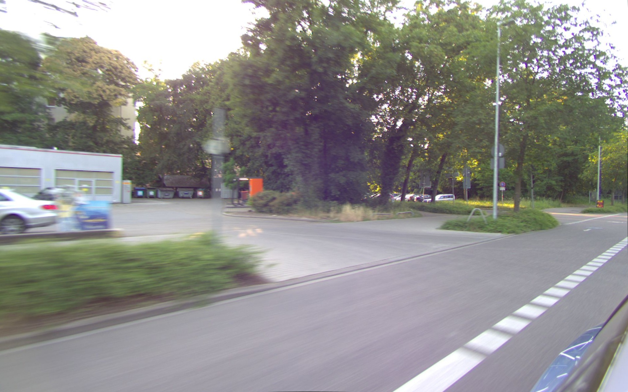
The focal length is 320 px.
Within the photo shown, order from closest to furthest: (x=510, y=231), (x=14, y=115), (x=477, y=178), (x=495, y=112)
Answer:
(x=510, y=231)
(x=495, y=112)
(x=14, y=115)
(x=477, y=178)

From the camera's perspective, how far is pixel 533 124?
14.5 m

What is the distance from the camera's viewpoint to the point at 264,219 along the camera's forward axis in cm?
1532

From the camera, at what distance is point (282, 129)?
16848mm

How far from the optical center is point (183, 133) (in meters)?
42.1

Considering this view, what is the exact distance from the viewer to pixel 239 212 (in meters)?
19.1

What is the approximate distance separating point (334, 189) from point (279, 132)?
5.04m

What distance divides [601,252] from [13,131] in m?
52.5

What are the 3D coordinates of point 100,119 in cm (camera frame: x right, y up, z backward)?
(-2716, 906, -4205)

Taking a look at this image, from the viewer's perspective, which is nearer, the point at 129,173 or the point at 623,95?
the point at 623,95

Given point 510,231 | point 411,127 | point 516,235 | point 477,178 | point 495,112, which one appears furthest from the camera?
point 477,178

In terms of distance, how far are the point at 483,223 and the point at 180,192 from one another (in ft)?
137

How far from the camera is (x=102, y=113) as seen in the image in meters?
43.2

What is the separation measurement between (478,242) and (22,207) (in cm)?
1427

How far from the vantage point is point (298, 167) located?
17.9m

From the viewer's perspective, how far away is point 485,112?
14404mm

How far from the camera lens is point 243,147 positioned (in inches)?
1239

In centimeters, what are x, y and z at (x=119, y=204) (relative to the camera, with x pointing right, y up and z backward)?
(-1561, -93, -2662)

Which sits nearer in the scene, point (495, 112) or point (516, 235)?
point (516, 235)

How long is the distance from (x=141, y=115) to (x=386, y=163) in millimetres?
32240

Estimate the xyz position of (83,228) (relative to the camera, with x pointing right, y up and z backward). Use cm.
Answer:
(-643, -98, -922)

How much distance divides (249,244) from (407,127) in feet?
48.0
